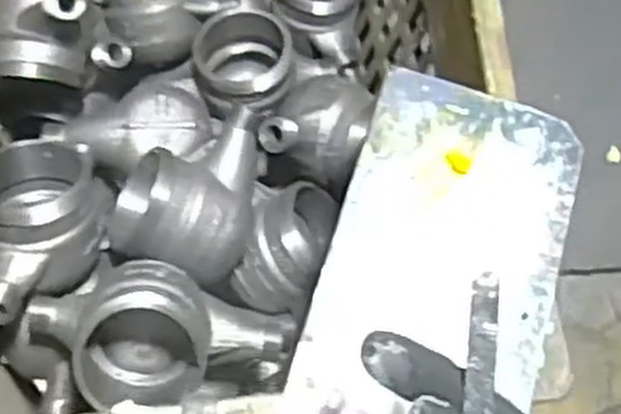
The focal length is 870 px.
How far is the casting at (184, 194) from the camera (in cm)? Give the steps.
Edge pixels: (237, 106), (237, 266)
Actual span: about 11.9 cm
Span in pixels = 266 - 106 = 160 px
Distance from the camera = focal length * actual span / span in pixels = 870 * 11.9 / 160 = 64.7 cm
